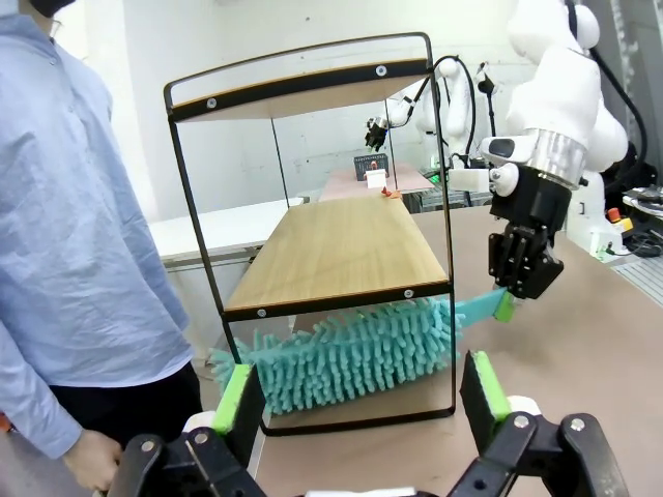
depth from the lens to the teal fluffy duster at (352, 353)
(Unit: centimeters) 36.3 centimetres.
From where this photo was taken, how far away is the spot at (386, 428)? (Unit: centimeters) 36.6 centimetres.
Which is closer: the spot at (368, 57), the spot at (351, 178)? The spot at (351, 178).
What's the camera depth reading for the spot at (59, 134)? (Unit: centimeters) 36.8 centimetres.
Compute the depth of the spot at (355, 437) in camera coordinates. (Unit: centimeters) 36.1 centimetres.
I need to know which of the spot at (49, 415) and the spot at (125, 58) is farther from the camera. The spot at (125, 58).
